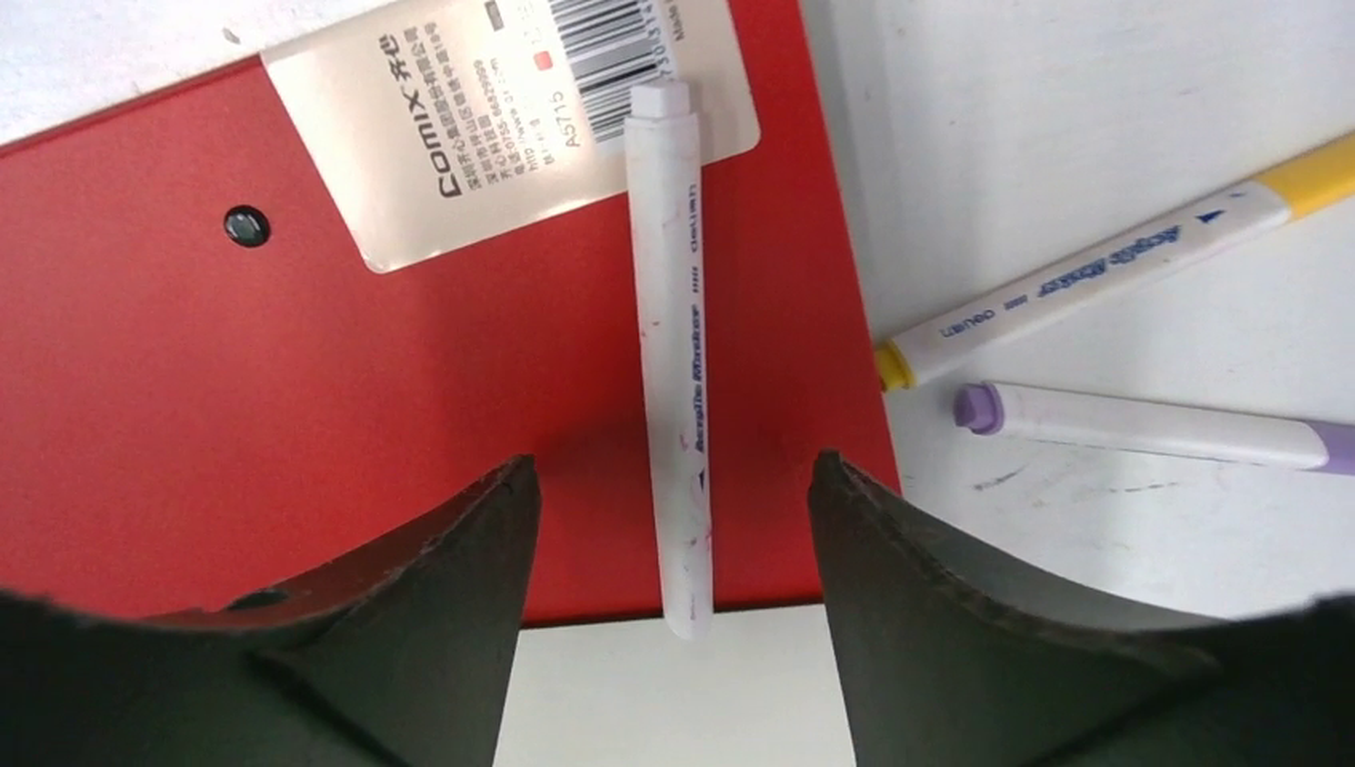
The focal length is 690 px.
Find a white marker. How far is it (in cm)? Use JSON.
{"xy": [671, 320], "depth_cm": 13.6}
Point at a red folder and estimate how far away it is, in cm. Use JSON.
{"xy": [320, 398], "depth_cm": 14.6}
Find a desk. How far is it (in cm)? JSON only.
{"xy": [1119, 528], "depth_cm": 18.7}
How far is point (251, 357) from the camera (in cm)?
14.1
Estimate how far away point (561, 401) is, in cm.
14.9
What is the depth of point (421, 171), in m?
0.128
